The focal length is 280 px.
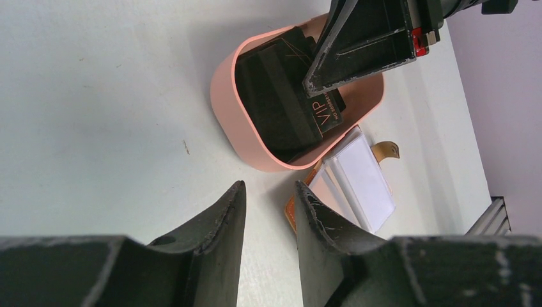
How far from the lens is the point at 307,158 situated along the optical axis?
0.208 meters

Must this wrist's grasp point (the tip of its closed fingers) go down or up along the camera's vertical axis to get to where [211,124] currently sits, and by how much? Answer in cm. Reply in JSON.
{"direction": "up", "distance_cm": 4.1}

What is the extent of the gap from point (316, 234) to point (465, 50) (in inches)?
28.64

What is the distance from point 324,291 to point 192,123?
6.42 inches

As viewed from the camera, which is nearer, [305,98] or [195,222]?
[195,222]

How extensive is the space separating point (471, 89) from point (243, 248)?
0.666 metres

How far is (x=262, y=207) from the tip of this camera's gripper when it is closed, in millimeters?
80

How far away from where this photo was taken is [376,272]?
4.0 centimetres

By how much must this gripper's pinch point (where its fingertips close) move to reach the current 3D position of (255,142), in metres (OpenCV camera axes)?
(-0.009, -0.025, 0.033)

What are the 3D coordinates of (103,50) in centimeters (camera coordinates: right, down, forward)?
(-10.6, -6.5, 17.0)

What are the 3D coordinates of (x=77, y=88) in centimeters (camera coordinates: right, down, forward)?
(-11.4, -3.9, 15.9)

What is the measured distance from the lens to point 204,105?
0.679ft

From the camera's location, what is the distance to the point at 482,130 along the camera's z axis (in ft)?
2.041

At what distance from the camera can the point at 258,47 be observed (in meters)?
0.211

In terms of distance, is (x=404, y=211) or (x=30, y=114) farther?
(x=404, y=211)

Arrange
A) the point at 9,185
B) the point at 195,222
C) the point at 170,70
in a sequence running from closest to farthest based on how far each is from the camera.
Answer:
1. the point at 195,222
2. the point at 9,185
3. the point at 170,70

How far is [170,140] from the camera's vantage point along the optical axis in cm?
18.8

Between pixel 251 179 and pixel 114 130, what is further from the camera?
pixel 251 179

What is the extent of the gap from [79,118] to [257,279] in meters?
0.165

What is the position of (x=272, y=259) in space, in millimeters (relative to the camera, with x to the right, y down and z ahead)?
(0, 85, 223)

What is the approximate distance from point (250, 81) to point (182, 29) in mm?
64

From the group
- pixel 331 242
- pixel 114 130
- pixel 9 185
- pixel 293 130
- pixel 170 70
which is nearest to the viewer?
pixel 331 242

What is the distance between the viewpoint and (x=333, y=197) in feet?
0.846

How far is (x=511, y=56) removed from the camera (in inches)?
22.02

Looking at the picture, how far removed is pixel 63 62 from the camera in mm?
157

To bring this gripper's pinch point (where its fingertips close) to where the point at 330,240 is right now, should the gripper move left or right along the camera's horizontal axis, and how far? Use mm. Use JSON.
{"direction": "right", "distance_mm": 16}

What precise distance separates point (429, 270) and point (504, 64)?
742 millimetres
